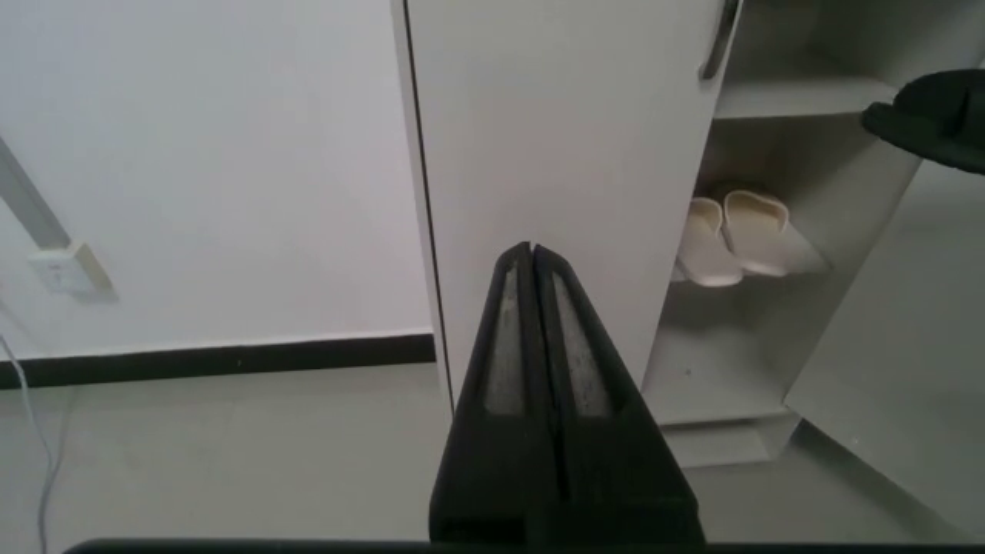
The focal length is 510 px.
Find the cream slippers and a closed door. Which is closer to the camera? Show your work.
Cream slippers: at (742, 234), depth ≈ 63.4 cm
Closed door: at (554, 139), depth ≈ 39.7 cm
Depths: 39.7 < 63.4
Closer to the camera: closed door
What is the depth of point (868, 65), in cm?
53.5
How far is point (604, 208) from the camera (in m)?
0.445
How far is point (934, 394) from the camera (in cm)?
52.9
